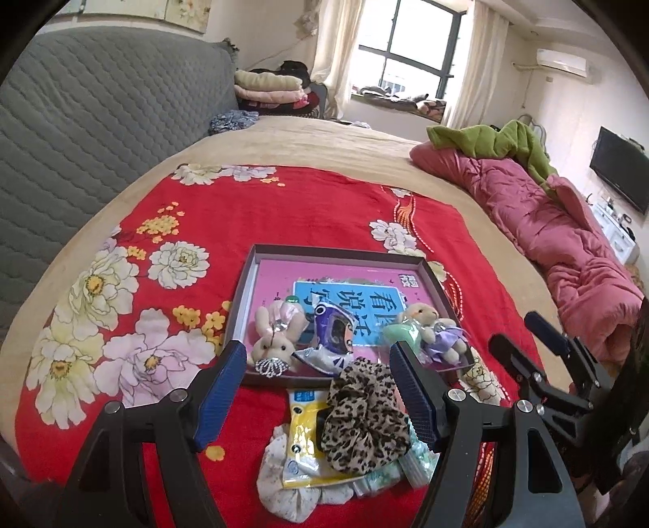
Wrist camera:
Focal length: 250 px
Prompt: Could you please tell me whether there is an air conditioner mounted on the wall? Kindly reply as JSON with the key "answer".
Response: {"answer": "yes"}

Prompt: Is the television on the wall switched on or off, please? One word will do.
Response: Off

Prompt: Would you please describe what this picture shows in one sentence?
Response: Black gripper arms with blue pads reach over a bed where a tray of plush toys and packets, a leopard-print scrunchie and a yellow packet lie on a red floral cloth.

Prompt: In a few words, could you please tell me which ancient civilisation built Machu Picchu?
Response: The Inca

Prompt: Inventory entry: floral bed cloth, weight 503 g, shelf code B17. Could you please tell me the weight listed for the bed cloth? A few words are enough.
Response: 503 g

Prompt: Along the viewing direction, how far away is the point at pixel <333, 337>, in millimetres?
Response: 263

